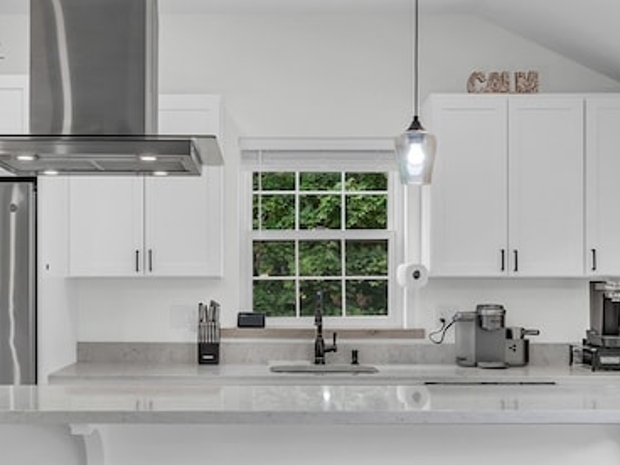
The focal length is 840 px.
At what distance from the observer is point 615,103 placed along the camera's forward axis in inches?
177

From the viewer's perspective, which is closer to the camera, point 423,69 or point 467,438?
point 467,438

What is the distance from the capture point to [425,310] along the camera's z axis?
471cm

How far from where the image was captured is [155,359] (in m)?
4.60

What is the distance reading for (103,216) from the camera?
14.0 ft

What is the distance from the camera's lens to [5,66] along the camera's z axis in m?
4.59

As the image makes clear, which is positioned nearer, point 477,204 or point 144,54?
point 144,54

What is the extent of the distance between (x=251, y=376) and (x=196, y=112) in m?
1.37

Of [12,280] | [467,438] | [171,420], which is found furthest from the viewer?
[12,280]

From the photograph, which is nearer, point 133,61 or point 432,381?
point 133,61

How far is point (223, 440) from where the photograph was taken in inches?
90.1

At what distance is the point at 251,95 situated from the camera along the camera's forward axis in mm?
4708

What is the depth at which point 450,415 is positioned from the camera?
1.99m

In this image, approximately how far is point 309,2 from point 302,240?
1311 mm

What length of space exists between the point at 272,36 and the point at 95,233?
4.92 ft

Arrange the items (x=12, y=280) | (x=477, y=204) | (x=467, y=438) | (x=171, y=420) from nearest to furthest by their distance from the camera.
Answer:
(x=171, y=420)
(x=467, y=438)
(x=12, y=280)
(x=477, y=204)

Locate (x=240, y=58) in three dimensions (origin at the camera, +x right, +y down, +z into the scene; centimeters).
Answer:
(-39, -97, 472)

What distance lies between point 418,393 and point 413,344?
93.0 inches

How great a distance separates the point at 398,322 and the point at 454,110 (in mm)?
1251

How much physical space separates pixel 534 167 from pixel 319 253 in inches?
50.4

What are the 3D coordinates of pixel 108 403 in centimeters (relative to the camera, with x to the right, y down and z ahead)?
(-51, 43, 207)

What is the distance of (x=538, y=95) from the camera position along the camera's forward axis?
4.47m

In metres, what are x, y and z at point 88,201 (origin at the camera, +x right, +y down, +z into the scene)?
(-1.13, -0.16, 4.24)
